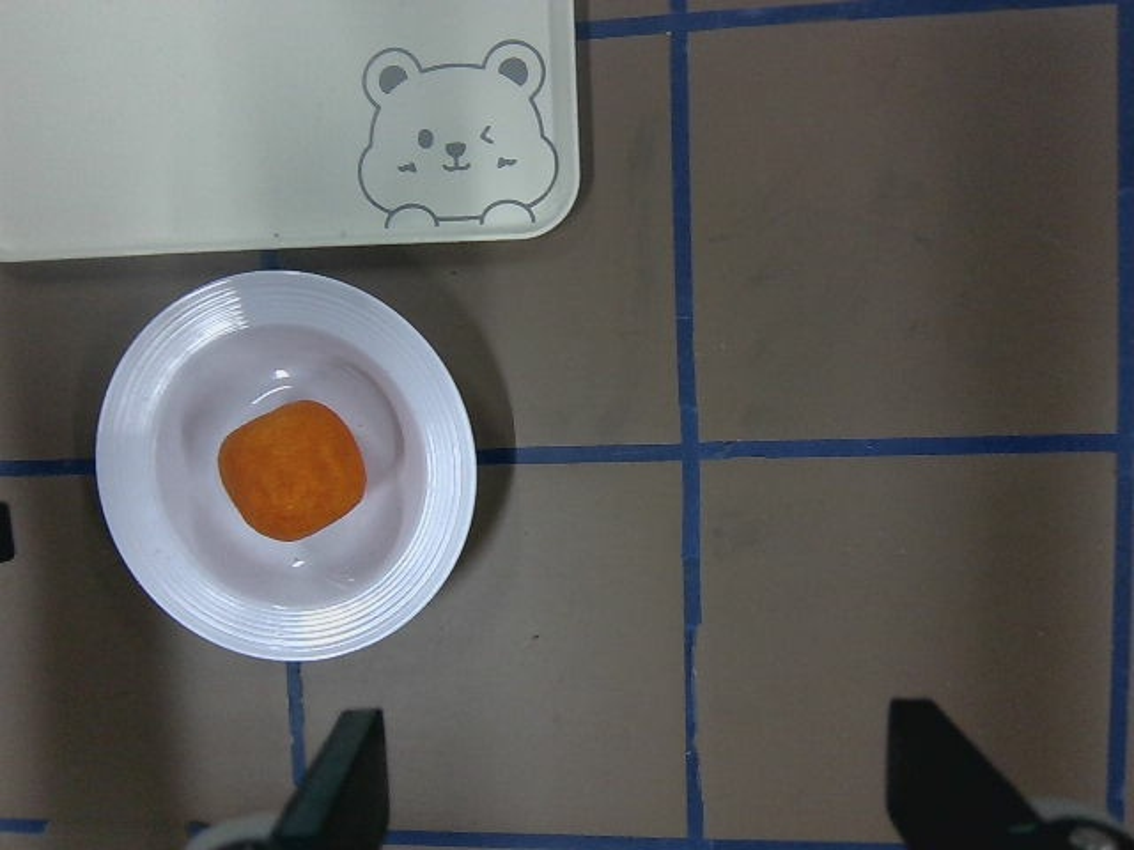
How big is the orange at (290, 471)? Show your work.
Physical size ≈ 6.9 cm
Opposite edges: (235, 502), (353, 437)
Size in the image = √((353 - 235)² + (502 - 437)²) = 135 px
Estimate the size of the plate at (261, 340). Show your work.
Physical size ≈ 22.1 cm
Opposite edges: (199, 291), (374, 641)
Size in the image = √((374 - 199)² + (641 - 291)²) = 391 px
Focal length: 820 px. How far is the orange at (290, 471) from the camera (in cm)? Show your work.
Depth = focal length × physical size / size in the image = 820 × 6.9 / 135 = 41.9 cm
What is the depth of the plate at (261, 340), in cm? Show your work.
Depth = focal length × physical size / size in the image = 820 × 22.1 / 391 = 46.3 cm
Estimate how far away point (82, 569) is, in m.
0.51
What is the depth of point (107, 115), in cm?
48.2
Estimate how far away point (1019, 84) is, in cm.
43.8
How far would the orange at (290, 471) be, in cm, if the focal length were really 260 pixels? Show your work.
Depth = focal length × physical size / size in the image = 260 × 6.9 / 135 = 13.3 cm
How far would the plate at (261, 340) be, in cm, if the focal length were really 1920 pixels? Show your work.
Depth = focal length × physical size / size in the image = 1920 × 22.1 / 391 = 108.5 cm
